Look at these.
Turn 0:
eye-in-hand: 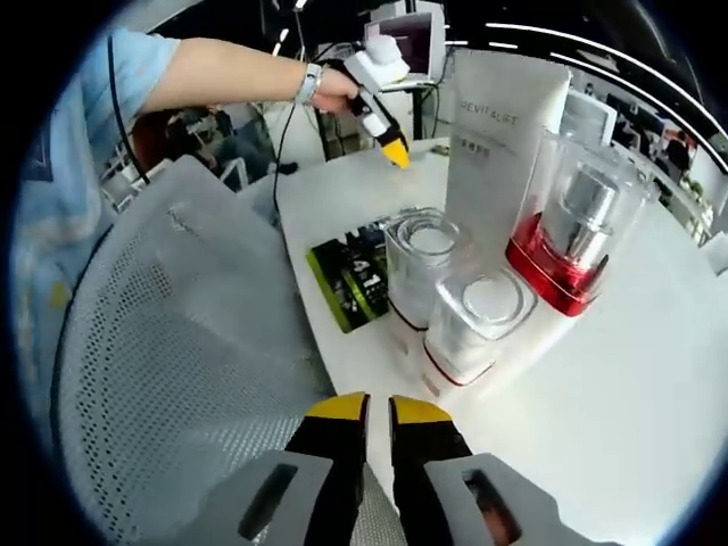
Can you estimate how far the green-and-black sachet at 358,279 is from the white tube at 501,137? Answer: 7.0 in
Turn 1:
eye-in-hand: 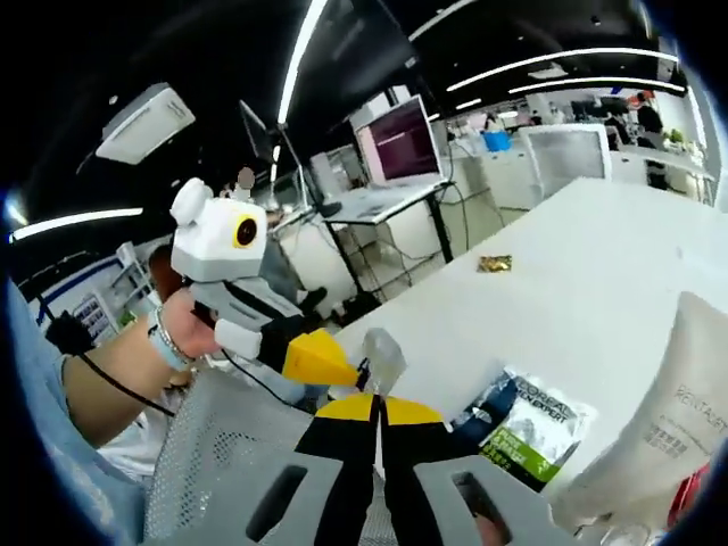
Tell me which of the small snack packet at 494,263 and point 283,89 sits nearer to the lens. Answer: the small snack packet at 494,263
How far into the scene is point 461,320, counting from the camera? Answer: 12.6 in
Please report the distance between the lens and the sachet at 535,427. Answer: 5.9 in
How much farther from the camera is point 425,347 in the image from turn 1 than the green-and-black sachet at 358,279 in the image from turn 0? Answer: 3.0 in
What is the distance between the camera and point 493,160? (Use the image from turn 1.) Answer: 92.2 in
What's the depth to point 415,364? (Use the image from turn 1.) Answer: 11.2 in
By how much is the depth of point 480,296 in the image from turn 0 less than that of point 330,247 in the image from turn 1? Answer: 63.3 in
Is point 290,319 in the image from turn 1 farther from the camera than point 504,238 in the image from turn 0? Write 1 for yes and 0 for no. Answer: 1
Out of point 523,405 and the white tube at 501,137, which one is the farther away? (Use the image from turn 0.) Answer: point 523,405
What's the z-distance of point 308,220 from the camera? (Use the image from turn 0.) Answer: 11.8 in
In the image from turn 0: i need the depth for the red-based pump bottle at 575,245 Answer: 2.1 in
